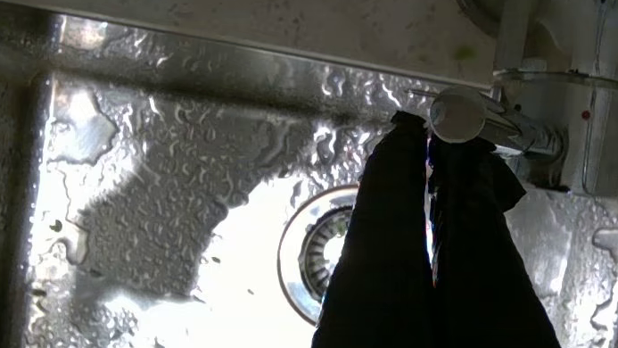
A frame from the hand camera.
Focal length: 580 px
**Estimate the camera's range to the spot at (45, 150). No need to be exact. Tell me briefly.**
Somewhere near 44 cm.

**I'd like the distance from the camera to the spot at (533, 156). No need to be exact. Tell me briefly.**
17 cm from the camera.

**Say which is more distant from the camera: the spot at (168, 160) or the spot at (336, 40). Answer in a sentence.**
The spot at (168, 160) lies farther out.

